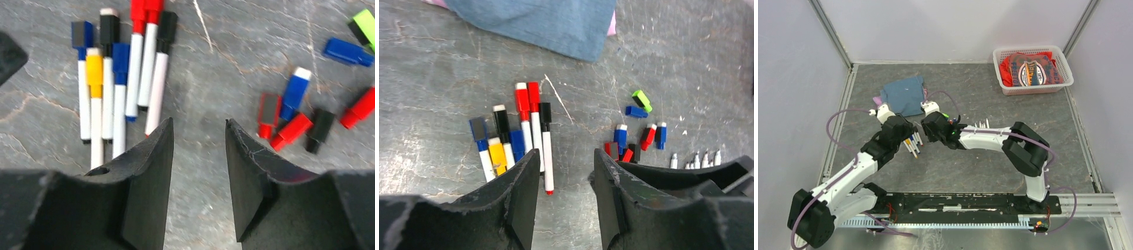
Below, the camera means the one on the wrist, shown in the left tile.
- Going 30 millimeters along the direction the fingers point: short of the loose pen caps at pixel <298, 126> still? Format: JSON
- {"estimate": false}
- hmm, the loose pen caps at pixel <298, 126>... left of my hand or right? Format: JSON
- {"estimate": "right"}
